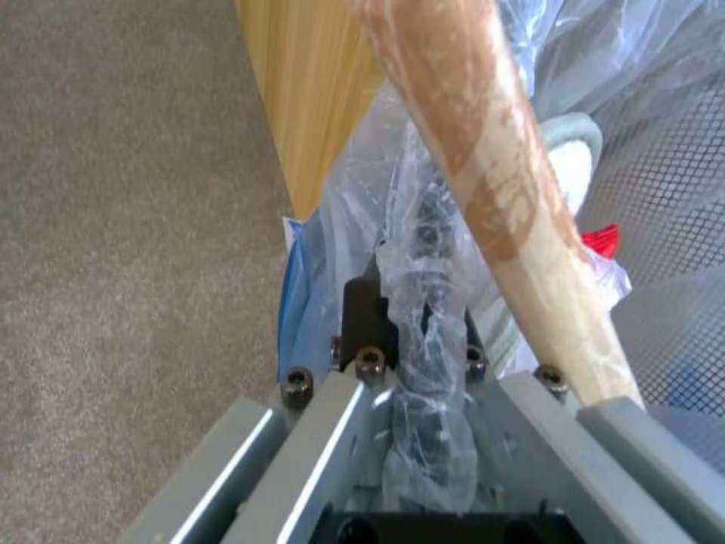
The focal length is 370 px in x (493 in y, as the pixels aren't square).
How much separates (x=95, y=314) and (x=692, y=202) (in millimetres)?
536

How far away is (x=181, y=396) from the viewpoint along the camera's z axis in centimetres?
41.5

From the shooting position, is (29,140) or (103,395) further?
(29,140)

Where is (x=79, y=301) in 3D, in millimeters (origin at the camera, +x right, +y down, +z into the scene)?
(-321, 22, 417)

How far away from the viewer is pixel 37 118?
1.549ft

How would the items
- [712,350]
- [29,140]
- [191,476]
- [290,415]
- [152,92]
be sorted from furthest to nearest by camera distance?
[152,92] > [29,140] > [712,350] > [290,415] > [191,476]

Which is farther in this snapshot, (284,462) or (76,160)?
(76,160)

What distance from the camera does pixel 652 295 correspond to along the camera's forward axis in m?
0.223

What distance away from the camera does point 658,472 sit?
0.068 m

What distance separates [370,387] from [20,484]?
43.8cm

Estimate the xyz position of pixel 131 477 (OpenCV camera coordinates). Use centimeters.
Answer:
(-23.7, 15.7, 37.7)

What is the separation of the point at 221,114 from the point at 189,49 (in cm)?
10.6

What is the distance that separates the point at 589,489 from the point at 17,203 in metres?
0.587

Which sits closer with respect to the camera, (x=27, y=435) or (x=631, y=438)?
(x=631, y=438)

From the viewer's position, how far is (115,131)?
0.497 meters

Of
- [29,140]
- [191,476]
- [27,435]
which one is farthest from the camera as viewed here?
[29,140]

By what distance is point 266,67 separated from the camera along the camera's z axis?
530 mm

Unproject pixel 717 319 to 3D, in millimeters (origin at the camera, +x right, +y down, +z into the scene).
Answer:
(198, 19, 201)

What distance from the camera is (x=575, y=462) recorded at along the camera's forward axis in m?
0.068

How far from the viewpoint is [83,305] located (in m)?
0.417

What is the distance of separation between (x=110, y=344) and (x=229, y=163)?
0.233m

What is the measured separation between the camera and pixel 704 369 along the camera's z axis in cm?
20.7
